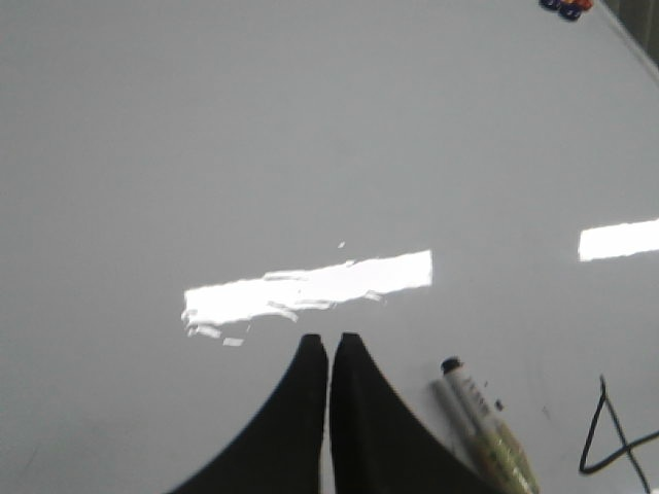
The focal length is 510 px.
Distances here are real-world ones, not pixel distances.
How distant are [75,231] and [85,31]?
0.675 feet

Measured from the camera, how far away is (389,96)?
505 millimetres

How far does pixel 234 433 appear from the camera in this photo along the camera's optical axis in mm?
312

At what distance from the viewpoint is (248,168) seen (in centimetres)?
41.9

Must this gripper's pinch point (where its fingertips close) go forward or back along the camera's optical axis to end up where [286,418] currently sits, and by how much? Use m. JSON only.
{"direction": "back", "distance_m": 0.038}

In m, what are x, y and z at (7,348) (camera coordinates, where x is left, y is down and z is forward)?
(0.194, 0.073, 0.308)

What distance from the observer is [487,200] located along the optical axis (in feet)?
1.52

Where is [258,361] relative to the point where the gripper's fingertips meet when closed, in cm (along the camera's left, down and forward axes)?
(4.7, 5.7, 22.2)

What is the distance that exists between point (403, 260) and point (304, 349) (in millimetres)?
313

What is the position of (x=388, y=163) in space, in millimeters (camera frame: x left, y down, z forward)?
(-53, -57, 459)

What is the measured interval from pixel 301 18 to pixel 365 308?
1.071ft

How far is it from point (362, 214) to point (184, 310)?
0.532ft

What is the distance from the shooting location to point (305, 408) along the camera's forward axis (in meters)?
0.08

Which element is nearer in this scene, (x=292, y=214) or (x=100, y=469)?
(x=100, y=469)

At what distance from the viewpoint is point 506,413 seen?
1.179 ft

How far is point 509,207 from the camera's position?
465 mm

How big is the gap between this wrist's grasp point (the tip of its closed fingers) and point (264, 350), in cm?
23.6

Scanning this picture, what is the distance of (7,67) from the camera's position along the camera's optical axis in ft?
1.36

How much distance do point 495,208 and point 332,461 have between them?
394 mm

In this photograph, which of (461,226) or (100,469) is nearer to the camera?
(100,469)

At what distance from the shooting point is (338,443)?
0.310 ft

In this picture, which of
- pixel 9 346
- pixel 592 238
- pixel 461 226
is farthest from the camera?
pixel 592 238

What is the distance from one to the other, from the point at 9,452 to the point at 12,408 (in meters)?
0.02

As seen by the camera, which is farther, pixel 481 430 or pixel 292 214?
pixel 292 214

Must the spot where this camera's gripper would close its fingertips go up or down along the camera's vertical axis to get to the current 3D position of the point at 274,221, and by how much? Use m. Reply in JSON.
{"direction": "up", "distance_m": 0.037}

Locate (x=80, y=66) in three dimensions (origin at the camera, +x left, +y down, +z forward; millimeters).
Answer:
(210, -135, 432)

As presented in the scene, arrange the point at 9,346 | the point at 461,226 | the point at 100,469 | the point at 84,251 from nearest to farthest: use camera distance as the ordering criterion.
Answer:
the point at 100,469, the point at 9,346, the point at 84,251, the point at 461,226
